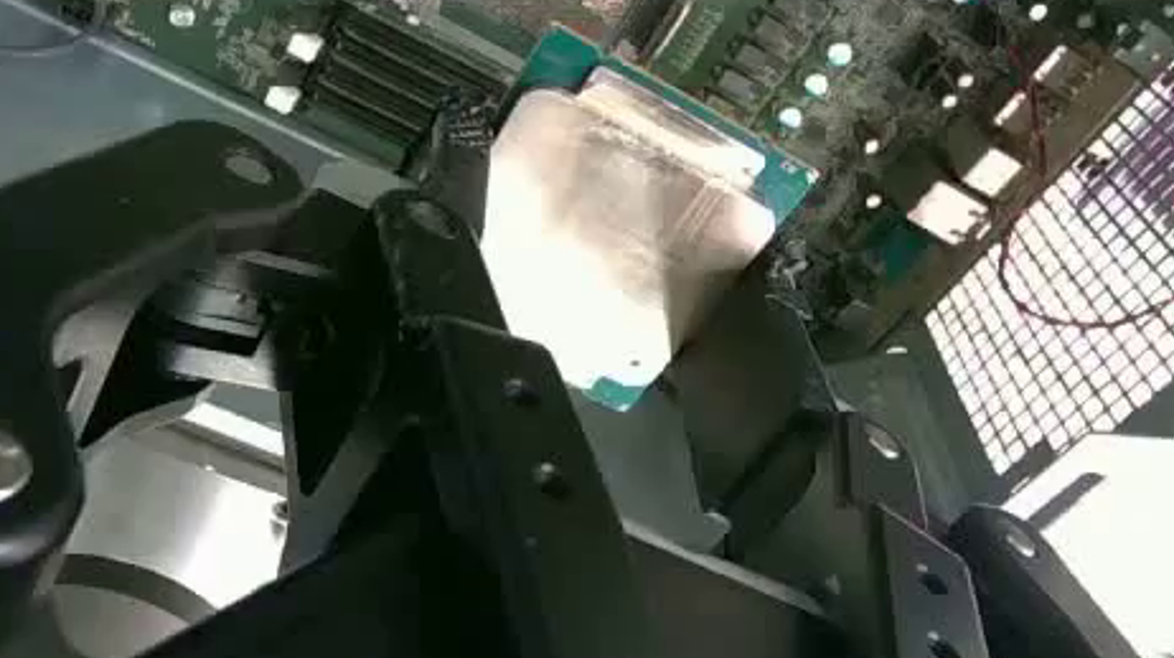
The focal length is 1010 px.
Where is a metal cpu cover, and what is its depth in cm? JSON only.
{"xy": [623, 214], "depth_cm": 14.3}
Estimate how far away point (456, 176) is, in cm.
12.6
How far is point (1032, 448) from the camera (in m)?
0.278
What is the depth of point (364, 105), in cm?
34.2
